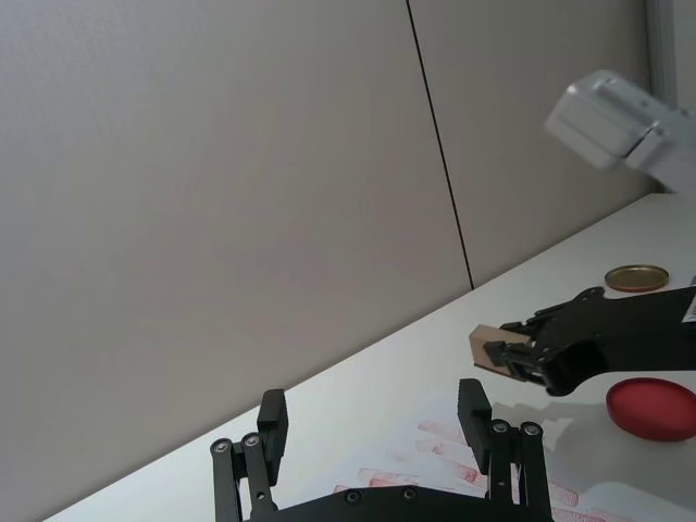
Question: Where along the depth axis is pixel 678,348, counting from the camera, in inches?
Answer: 8.6 in

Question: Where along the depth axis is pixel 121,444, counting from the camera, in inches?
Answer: 17.2 in

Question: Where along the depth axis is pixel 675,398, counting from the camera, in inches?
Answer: 13.1 in

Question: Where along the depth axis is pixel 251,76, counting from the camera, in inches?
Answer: 17.6 in

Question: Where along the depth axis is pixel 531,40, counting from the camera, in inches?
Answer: 23.8 in

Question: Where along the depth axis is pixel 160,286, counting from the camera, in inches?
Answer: 17.2 in

